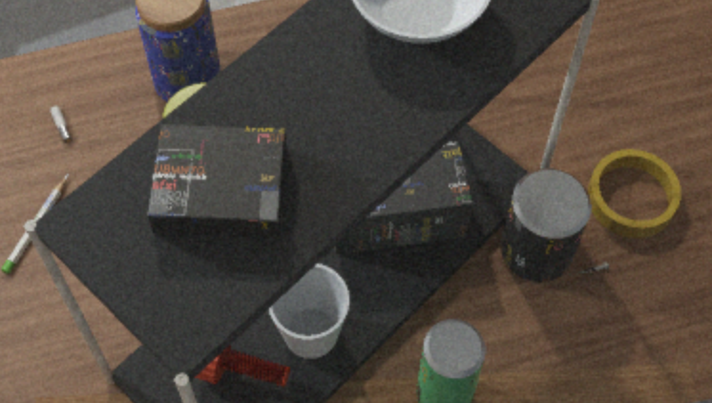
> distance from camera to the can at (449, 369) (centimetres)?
99.1 centimeters
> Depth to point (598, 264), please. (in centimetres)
118.4 centimeters
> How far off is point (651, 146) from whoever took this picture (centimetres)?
124.8 centimeters
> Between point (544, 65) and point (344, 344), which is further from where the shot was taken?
point (544, 65)
